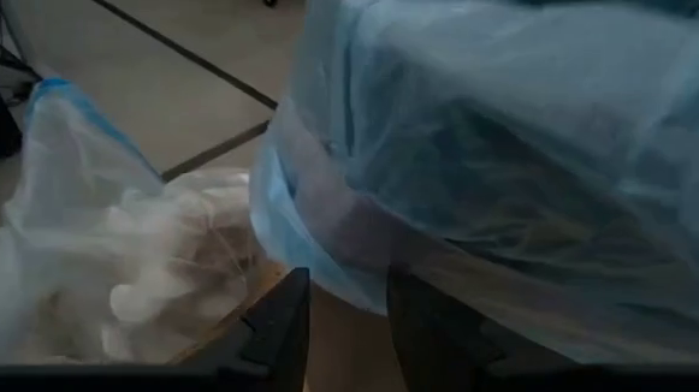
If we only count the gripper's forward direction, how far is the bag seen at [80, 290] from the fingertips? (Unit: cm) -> 14.0 cm
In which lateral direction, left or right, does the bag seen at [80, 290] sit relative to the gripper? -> left
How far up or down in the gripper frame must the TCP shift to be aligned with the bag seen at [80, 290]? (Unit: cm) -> down by 8.3 cm
